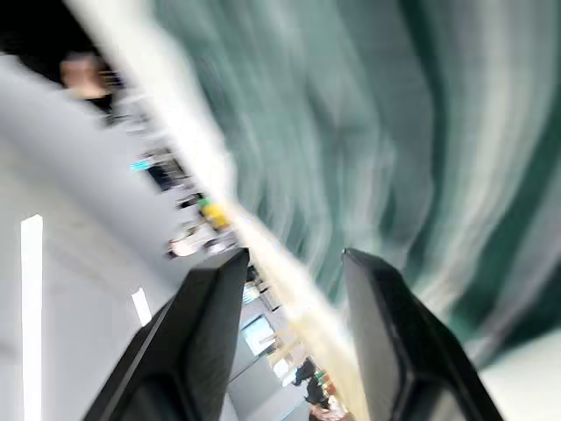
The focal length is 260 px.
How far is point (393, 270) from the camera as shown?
0.249 feet

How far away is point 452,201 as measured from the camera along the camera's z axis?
93 mm

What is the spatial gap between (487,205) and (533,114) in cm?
3.1

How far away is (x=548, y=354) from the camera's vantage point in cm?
9.3

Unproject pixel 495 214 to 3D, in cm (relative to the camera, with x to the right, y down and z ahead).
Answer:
(6.6, -0.4, 8.4)

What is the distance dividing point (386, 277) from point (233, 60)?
16.2cm

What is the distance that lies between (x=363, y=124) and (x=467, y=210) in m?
0.049

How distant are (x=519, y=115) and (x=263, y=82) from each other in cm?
12.4

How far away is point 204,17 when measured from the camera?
0.543 ft

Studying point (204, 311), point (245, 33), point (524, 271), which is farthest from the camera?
point (245, 33)

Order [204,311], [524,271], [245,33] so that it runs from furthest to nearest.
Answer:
1. [245,33]
2. [524,271]
3. [204,311]

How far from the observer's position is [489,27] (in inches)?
2.35

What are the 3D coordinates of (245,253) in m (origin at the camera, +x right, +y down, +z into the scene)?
(-0.017, 0.010, 0.105)

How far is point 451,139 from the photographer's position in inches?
3.26

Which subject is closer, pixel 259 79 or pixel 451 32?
pixel 451 32

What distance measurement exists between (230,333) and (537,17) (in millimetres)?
109

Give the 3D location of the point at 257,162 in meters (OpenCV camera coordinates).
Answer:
(-0.026, -0.056, 0.230)

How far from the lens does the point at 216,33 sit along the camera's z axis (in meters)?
0.164

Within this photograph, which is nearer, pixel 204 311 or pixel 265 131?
pixel 204 311

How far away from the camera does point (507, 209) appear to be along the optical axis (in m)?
0.081

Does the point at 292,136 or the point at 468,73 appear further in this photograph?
the point at 292,136

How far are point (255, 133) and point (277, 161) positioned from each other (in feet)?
0.099

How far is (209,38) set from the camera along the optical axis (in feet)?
0.578
